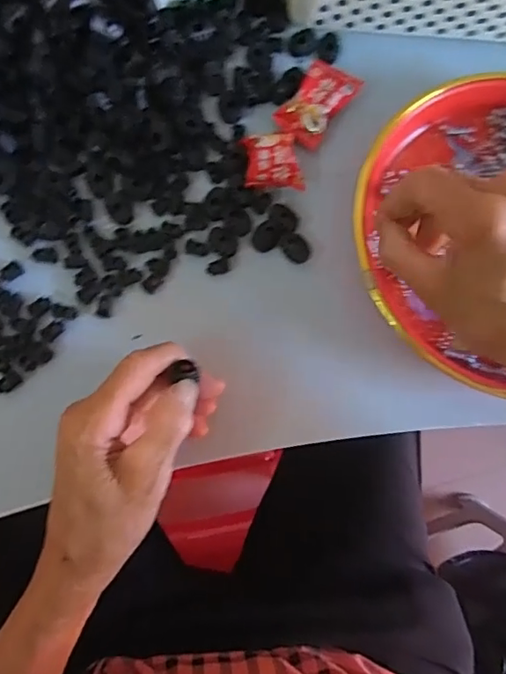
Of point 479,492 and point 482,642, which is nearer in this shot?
point 482,642

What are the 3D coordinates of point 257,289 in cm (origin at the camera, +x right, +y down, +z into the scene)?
(0.3, -3.2, 35.2)

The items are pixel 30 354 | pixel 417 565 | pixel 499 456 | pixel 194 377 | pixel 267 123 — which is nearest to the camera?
pixel 194 377

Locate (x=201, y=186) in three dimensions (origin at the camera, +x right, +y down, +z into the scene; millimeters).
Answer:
(-36, -103, 352)

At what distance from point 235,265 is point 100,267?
88 mm

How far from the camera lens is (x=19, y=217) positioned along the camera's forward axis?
0.332 m

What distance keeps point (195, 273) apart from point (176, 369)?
0.083m

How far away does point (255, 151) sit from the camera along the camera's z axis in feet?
1.115

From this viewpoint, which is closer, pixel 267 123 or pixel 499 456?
pixel 267 123

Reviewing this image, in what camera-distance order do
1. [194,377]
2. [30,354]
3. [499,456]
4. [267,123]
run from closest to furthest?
1. [194,377]
2. [30,354]
3. [267,123]
4. [499,456]

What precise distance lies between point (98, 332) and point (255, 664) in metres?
0.258

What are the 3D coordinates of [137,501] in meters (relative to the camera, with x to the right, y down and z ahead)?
(-0.056, 0.080, 0.259)

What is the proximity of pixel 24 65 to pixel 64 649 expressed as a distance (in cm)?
34.9

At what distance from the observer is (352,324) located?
359 millimetres

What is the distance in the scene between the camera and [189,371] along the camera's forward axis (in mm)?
290

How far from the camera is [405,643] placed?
43.2 centimetres

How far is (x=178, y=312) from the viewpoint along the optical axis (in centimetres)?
34.2

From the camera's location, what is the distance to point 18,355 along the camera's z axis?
31.9 cm

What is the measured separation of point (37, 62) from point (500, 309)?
0.315m

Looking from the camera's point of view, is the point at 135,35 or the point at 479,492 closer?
the point at 135,35

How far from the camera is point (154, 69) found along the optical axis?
34.4 cm

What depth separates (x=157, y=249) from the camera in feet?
1.124
